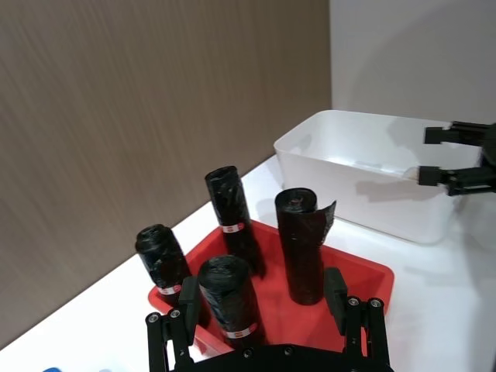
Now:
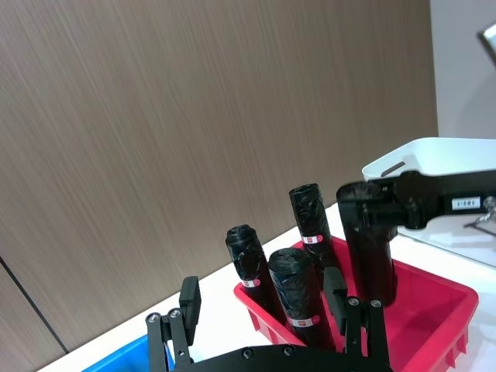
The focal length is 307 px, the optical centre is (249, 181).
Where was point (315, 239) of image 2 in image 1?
[236, 227]
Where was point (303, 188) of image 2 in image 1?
[220, 173]
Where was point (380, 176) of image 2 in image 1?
[289, 150]
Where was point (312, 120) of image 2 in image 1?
[219, 87]
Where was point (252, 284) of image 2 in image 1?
[172, 290]
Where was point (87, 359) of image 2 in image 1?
out of view
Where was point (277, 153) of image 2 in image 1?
[182, 125]
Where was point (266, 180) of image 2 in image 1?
[170, 156]
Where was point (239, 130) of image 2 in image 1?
[135, 98]
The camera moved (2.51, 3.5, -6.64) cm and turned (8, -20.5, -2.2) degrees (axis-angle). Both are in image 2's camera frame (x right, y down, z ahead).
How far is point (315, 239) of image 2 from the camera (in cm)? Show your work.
Same point in image 1: (236, 227)
Lens distortion: small
Corrected for the turn = (236, 227) rotated by (-8, 20.5, 2.2) degrees = (348, 278)
Parallax in y = 278 - 239 = 39 px
Pixels from centre = 278 - 181 = 97 px
Depth = (focal length * move down - pixels from centre * move ahead) / parallax = (307 * 3.5 - 97 * (-6.64)) / 39 = (1074.5 - (-644.08)) / 39 = 1718.58 / 39 = 44.1 cm
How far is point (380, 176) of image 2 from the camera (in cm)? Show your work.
Same point in image 1: (289, 150)
Lens distortion: small
Corrected for the turn = (289, 150) rotated by (-8, 20.5, 2.2) degrees = (412, 196)
Parallax in x = 412 - 380 = 32 px
Pixels from centre = 412 - 249 = 163 px
Depth = (focal length * move right - pixels from centre * move ahead) / parallax = (307 * 2.51 - 163 * (-6.64)) / 32 = (770.57 - (-1082.32)) / 32 = 1852.89 / 32 = 57.9 cm
